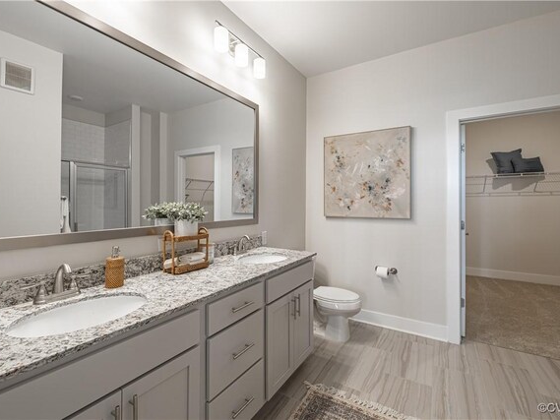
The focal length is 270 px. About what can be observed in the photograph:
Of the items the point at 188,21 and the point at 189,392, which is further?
the point at 188,21

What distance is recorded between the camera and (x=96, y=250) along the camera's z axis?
1.29m

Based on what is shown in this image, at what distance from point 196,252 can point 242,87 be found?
1.35 meters

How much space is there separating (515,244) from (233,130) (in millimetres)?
4400

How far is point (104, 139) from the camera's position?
4.33 feet

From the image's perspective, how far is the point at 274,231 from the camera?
256cm

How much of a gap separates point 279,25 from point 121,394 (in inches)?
99.2

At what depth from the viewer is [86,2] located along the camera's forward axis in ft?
4.09

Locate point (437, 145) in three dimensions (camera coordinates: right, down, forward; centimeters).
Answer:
(143, -59, 244)

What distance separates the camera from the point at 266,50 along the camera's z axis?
244 cm

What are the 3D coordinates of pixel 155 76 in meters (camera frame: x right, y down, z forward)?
(-0.70, -0.76, 1.56)

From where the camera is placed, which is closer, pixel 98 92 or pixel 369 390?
pixel 98 92

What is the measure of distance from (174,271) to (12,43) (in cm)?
113

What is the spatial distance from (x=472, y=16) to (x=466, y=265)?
3.62 m

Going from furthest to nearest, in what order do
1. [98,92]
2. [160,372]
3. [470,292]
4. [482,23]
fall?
[470,292] → [482,23] → [98,92] → [160,372]

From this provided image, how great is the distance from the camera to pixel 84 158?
1241 millimetres

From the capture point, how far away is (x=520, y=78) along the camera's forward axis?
2.13 m

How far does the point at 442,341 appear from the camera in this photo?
2.40m

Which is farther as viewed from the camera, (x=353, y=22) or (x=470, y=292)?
(x=470, y=292)

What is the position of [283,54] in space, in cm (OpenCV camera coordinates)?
(4, -151, 264)

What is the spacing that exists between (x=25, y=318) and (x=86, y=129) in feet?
2.61

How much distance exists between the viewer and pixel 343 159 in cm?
286

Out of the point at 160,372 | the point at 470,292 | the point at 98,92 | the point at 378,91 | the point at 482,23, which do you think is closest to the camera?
the point at 160,372
